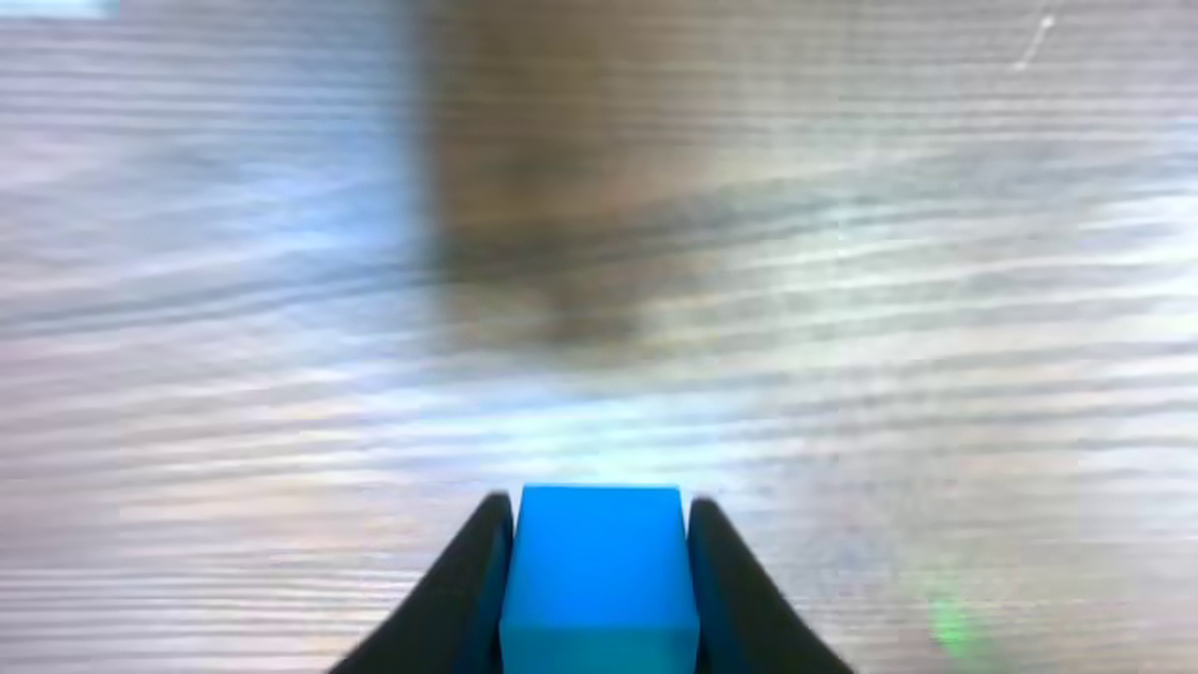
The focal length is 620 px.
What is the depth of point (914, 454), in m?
0.168
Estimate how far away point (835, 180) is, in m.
0.133
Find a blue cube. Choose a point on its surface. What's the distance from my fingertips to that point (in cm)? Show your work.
Where the fingertips would meet: pixel (598, 532), depth ≈ 9.9 cm
Blue cube: pixel (601, 616), depth ≈ 7.8 cm
Ahead = object depth − fingertip depth = 7.8 − 9.9 = -2.1 cm
Right of the fingertips ≈ 0.0 cm
Down from the fingertips ≈ 0.4 cm
Total distance = √(ahead² + right² + down²) = √((-2.1)² + 0.0² + 0.4²) = 2.1 cm
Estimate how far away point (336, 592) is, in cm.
19.1
